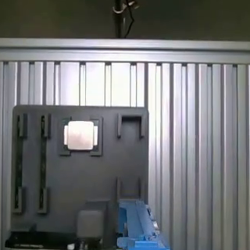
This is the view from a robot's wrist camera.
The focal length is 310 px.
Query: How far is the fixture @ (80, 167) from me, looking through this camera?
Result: 45.7 cm.
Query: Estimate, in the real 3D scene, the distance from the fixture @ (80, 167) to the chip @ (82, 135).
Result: 4.9 cm.
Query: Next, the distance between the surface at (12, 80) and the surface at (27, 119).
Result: 6.8 cm.
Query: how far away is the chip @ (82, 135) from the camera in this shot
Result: 44.9 cm.
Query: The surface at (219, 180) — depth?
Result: 47.0 cm.
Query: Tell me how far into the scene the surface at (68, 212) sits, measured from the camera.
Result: 44.7 cm.
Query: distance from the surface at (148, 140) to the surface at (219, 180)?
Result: 12.6 cm.
